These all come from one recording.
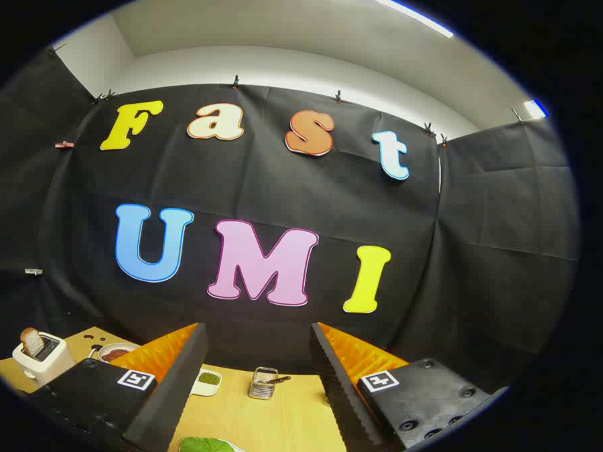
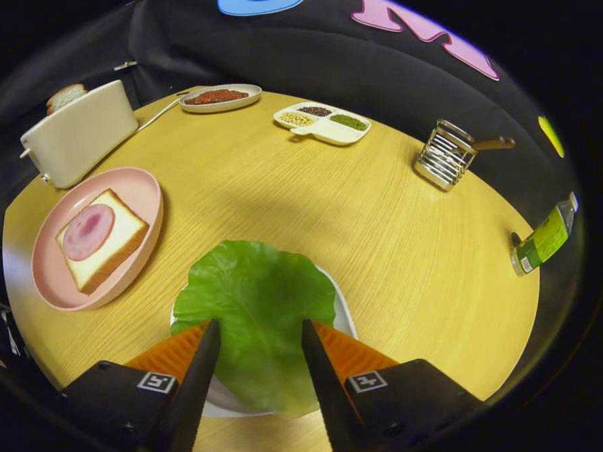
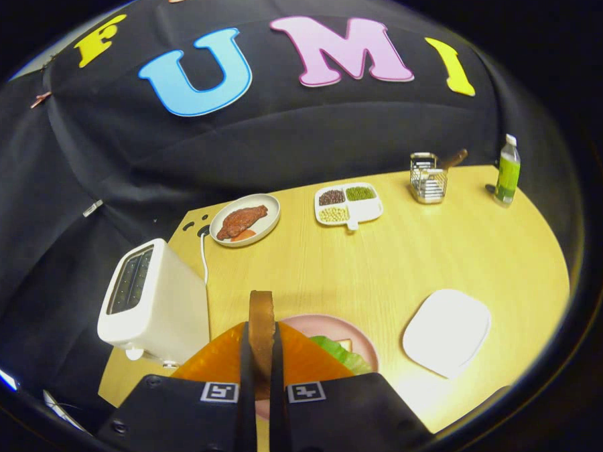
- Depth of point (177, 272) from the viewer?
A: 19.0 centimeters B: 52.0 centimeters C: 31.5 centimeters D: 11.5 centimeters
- C
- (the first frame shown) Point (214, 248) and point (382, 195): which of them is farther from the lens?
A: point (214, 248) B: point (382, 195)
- B
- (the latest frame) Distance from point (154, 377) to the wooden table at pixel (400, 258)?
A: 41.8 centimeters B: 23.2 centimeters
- A
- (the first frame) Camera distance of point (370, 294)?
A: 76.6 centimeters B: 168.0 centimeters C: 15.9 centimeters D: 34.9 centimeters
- A
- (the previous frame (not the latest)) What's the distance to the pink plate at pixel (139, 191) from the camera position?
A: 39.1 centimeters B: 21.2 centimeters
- B
